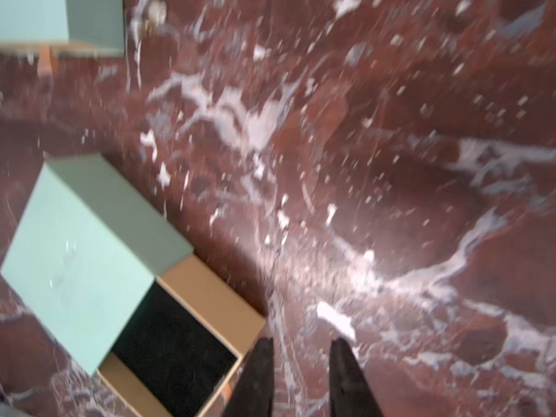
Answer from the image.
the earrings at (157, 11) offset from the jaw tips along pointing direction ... 13.4 cm
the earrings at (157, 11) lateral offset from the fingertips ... 8.3 cm to the left
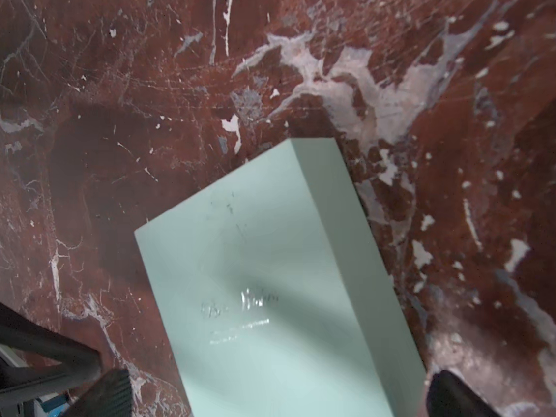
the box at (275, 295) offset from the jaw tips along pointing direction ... 2.5 cm
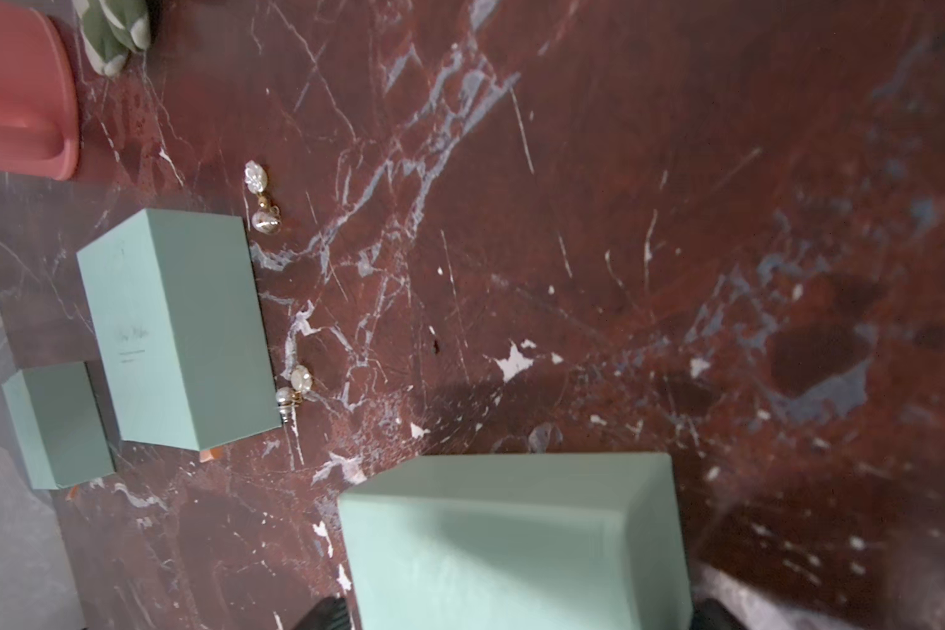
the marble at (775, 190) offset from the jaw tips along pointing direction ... 3.2 cm
